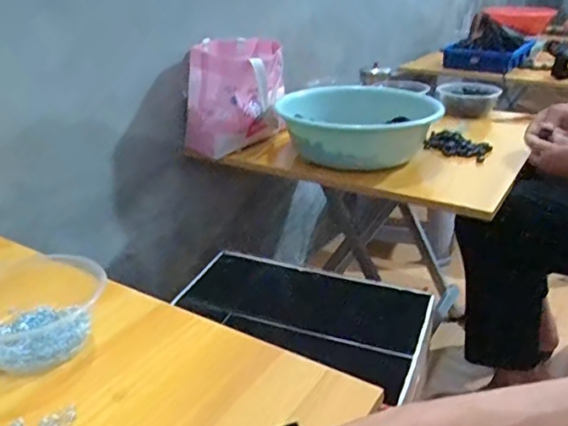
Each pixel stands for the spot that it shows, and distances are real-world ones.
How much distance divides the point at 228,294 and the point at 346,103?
45.2 centimetres

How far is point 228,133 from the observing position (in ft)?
3.274

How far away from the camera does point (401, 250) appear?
1.584 metres

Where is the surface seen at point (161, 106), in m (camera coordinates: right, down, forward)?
(-0.228, -0.200, 1.003)

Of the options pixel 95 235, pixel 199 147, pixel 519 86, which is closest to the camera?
pixel 95 235

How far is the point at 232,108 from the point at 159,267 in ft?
1.131

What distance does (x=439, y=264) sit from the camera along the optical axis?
1.520 metres

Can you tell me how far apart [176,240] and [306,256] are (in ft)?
2.009

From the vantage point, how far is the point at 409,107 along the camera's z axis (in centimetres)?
106.2

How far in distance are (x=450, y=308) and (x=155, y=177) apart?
2.776ft

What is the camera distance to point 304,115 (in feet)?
3.495

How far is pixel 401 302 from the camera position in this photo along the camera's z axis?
89.5 cm

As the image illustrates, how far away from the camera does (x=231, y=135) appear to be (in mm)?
1001

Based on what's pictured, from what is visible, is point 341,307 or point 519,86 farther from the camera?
point 519,86

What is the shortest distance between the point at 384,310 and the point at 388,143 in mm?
326

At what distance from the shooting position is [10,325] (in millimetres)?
520

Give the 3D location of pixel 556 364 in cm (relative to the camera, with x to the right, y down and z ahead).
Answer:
(67.0, 37.3, 131.8)

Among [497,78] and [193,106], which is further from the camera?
[497,78]

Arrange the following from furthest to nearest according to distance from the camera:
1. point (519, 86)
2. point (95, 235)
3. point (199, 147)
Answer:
1. point (519, 86)
2. point (199, 147)
3. point (95, 235)

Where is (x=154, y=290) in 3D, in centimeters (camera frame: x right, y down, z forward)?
(-25.3, 15.1, 104.4)

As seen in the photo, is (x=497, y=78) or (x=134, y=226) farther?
(x=497, y=78)

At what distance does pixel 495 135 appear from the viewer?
1278 millimetres

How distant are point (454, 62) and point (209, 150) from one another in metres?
1.162
